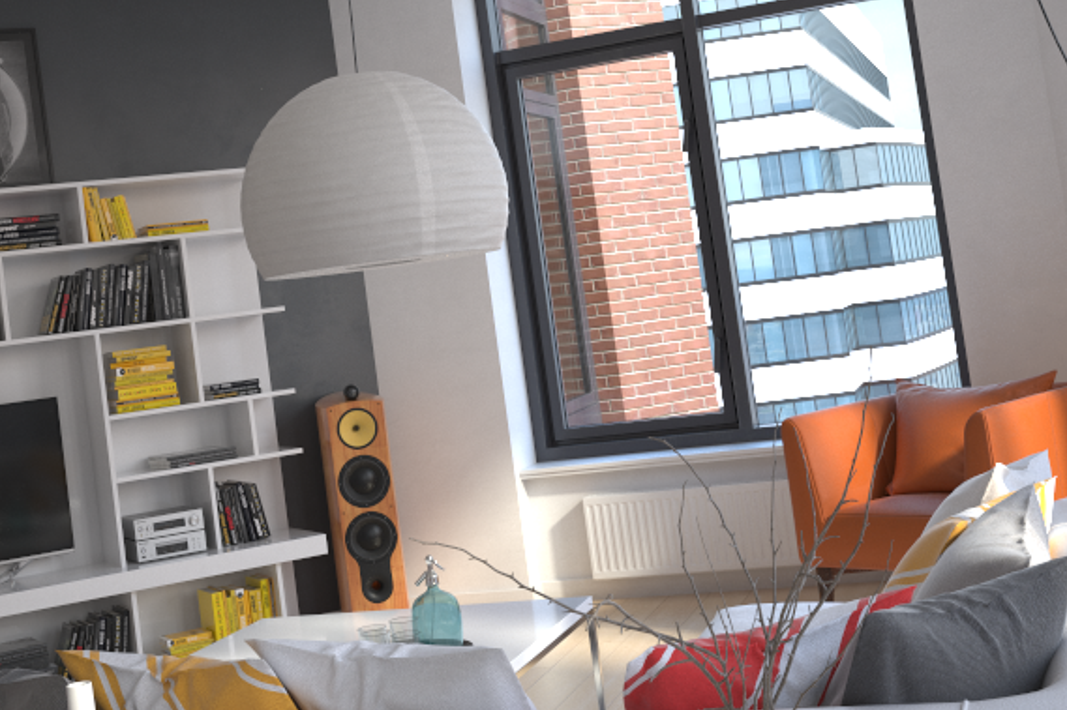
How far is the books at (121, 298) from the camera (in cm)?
686.7
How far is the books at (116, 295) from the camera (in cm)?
683.3
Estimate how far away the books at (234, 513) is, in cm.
695.0
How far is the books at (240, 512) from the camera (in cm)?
697.3
